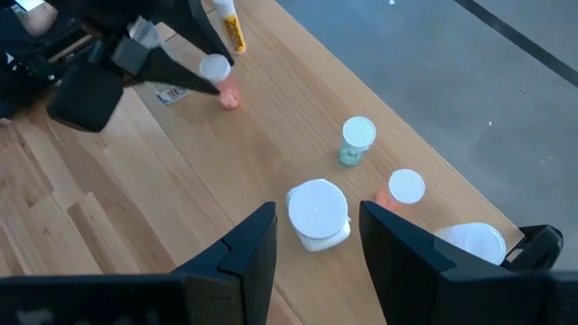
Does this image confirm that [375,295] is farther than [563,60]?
No

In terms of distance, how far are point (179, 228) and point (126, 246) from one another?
7.8 cm

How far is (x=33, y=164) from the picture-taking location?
45.9cm

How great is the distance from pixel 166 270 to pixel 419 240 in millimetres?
411

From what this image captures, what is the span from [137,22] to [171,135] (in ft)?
0.409

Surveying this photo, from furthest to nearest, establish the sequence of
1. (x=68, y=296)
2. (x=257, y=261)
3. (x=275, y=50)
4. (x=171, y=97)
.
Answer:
(x=275, y=50), (x=171, y=97), (x=257, y=261), (x=68, y=296)

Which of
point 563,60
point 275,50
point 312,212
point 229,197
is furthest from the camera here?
point 563,60

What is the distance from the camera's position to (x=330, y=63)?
1.043ft

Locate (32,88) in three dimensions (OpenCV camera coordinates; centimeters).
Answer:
(-43.8, -12.4, 48.3)

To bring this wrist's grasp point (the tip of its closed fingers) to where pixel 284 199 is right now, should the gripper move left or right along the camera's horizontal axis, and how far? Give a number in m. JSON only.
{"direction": "left", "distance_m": 0.021}

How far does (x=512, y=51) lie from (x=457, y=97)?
398mm

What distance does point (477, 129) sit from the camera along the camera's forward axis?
4.314 ft

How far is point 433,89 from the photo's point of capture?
4.531 feet

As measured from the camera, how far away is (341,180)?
11.01 inches

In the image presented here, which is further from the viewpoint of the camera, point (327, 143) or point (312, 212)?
point (327, 143)

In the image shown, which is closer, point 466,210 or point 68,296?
point 68,296

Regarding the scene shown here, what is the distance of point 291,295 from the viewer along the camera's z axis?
9.94 inches

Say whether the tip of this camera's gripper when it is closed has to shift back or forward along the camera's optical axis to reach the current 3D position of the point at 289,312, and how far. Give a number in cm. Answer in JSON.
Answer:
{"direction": "forward", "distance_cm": 14.0}

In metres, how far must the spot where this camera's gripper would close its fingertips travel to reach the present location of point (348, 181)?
0.175

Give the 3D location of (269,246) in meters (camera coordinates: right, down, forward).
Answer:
(-0.007, 0.024, 0.084)

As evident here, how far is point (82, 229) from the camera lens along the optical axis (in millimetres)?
425

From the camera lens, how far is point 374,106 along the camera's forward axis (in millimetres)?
301

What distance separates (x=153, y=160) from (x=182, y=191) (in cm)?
7.3

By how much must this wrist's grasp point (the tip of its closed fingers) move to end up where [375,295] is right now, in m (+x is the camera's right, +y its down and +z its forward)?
(0.058, 0.095, 0.140)

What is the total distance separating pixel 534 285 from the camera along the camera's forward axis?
0.038 m

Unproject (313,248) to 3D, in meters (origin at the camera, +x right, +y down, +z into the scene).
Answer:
(0.013, 0.062, 0.211)

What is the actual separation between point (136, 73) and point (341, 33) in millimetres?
1458
